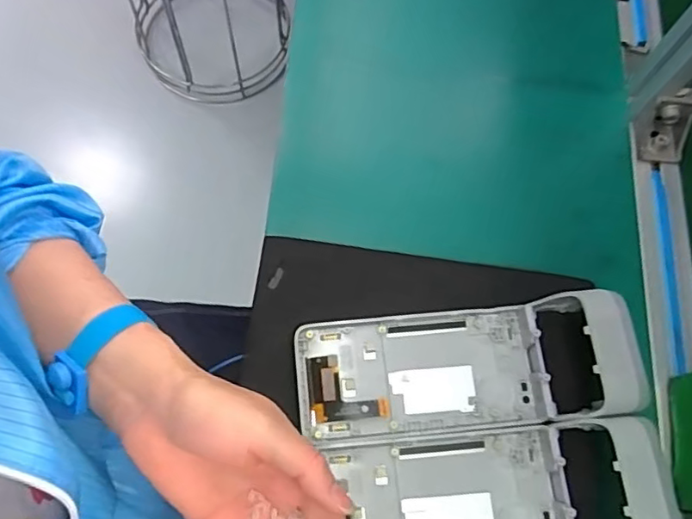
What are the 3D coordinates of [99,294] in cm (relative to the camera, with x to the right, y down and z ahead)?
(-15.9, 2.3, 36.6)

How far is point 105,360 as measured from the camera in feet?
1.089

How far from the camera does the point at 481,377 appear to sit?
392 mm

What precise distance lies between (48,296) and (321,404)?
18.7 centimetres

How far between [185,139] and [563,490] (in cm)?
123.8

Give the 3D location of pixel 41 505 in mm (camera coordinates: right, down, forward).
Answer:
(-184, 149, 343)

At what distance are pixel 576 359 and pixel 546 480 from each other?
92mm

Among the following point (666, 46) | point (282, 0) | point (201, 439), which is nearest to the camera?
point (201, 439)

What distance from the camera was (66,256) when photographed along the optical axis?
1.236ft

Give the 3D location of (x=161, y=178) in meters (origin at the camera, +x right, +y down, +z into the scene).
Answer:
(-0.466, -0.203, 1.434)

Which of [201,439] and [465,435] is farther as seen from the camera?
[465,435]

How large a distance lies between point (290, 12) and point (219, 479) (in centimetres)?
119.2

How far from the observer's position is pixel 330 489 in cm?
30.6

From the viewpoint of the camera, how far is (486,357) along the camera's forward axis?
0.398 metres

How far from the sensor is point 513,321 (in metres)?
0.407

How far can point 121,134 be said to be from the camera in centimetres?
145.5

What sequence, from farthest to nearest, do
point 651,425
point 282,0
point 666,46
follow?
1. point 282,0
2. point 666,46
3. point 651,425

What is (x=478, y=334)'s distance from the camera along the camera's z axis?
405 mm

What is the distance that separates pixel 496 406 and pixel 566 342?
0.264 ft

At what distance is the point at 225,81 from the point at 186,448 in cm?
104.8

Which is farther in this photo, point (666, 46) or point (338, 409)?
point (666, 46)

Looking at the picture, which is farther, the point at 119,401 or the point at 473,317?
the point at 473,317

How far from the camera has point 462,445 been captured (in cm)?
38.2
